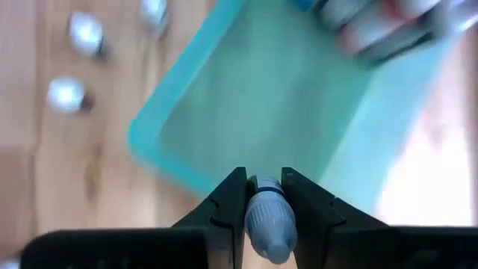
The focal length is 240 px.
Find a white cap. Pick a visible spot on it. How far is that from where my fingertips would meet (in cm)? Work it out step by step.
Where the fingertips would meet: pixel (266, 177), depth ≈ 10.9 cm
White cap: pixel (85, 25), depth ≈ 17.1 cm
Ahead = object depth - fingertip depth = 17.1 - 10.9 = 6.2 cm
Right of the fingertips ≈ -12.3 cm
Down from the fingertips ≈ -9.7 cm
Distance = sqrt(ahead^2 + right^2 + down^2) = sqrt(6.2^2 + (-12.3)^2 + (-9.7)^2) = 16.8 cm
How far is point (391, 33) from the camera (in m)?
0.227
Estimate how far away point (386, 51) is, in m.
0.249
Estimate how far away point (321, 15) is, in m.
0.255
